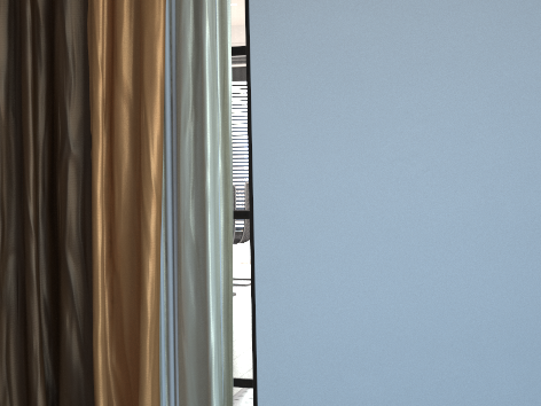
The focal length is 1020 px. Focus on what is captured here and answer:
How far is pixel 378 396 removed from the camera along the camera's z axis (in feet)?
9.52

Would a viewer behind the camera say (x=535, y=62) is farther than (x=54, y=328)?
No

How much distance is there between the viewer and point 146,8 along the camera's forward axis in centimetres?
289

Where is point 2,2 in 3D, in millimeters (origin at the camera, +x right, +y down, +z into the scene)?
(-806, -602, 2974)

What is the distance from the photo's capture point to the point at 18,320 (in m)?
3.02

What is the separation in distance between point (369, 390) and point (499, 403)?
0.34 m

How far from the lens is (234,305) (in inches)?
127

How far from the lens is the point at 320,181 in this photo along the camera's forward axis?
291 cm

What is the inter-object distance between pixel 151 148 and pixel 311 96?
477mm

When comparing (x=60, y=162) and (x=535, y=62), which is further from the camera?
(x=60, y=162)

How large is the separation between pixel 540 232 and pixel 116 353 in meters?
1.23

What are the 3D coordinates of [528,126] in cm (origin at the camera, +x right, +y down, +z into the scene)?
(68, -20, 276)

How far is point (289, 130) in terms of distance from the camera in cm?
292

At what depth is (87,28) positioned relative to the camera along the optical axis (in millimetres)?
2982

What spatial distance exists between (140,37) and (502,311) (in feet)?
4.10

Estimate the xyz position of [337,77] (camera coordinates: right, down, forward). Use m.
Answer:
(0.19, -0.35, 2.88)

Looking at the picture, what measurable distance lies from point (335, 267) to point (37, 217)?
0.88m

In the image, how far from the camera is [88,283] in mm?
2996

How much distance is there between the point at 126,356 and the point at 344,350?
0.63 metres

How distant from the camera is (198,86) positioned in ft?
9.55

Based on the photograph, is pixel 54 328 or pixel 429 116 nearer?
pixel 429 116
